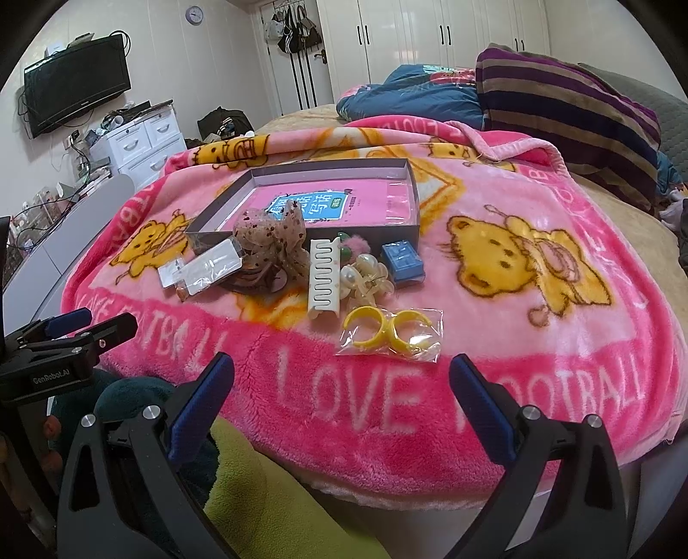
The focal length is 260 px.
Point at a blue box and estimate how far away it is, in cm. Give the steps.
Position in the image: (402, 258)
Endpoints: (388, 270), (419, 256)
Apparent size = sqrt((419 - 388)**2 + (270 - 256)**2) = 34 px
Actual size ~ 3.2 cm
Distance = focal length * actual size / apparent size = 260 * 3.2 / 34 = 24.5 cm
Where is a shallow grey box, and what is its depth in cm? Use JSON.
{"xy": [414, 189], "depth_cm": 33.2}
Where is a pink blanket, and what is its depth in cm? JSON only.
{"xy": [559, 344], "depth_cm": 17.0}
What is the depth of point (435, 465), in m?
0.15
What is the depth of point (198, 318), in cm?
24.7
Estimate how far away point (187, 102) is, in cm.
155.1
